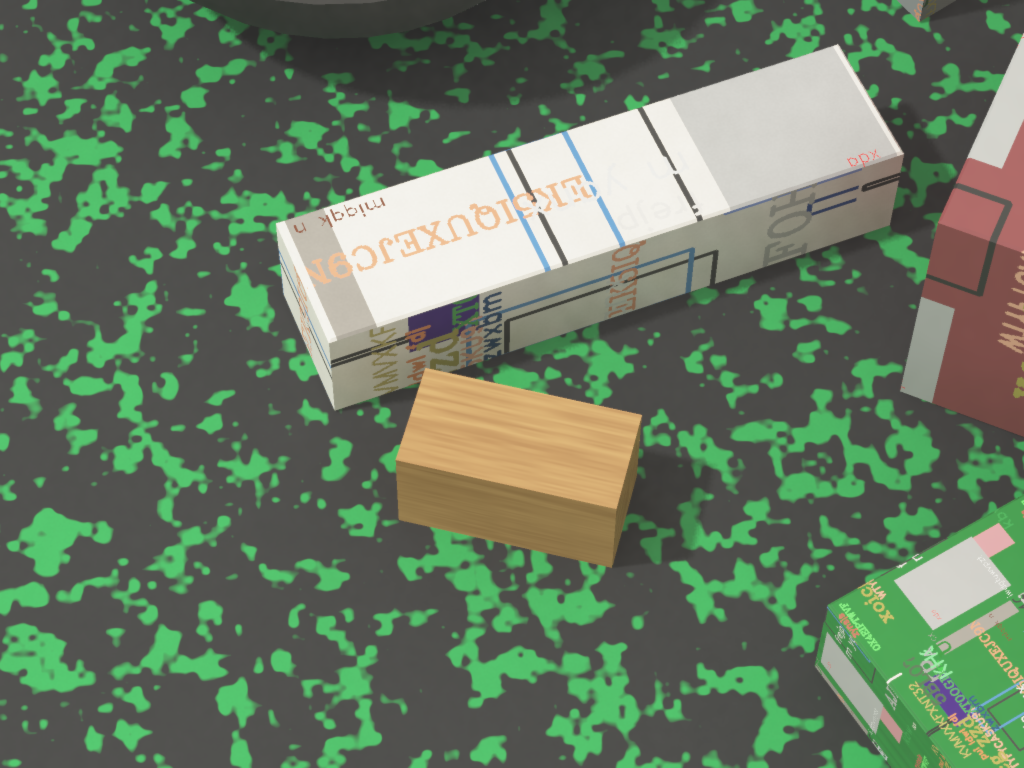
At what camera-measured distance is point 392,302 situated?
80.5 centimetres

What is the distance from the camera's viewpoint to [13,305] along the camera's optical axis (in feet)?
2.784

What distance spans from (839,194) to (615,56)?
0.100 m

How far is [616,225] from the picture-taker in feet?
2.691

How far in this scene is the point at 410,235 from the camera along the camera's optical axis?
818 millimetres

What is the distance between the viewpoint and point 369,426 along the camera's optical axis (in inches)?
32.55

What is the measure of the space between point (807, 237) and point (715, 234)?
0.036 meters

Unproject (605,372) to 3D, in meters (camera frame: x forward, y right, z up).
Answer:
(0.837, 0.027, 0.003)

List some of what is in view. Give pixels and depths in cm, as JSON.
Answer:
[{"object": "block", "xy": [518, 467], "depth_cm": 78.1}]

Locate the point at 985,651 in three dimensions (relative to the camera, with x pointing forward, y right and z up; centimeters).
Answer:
(74.7, 12.4, -7.0)

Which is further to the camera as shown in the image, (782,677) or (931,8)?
(931,8)

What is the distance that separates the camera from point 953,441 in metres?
0.825

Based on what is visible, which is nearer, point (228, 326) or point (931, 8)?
point (228, 326)

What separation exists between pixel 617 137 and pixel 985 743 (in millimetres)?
215

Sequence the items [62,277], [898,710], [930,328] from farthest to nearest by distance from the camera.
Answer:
[62,277] → [930,328] → [898,710]

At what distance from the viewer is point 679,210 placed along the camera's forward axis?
823 millimetres

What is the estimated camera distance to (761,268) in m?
0.858

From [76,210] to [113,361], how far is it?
0.057 metres
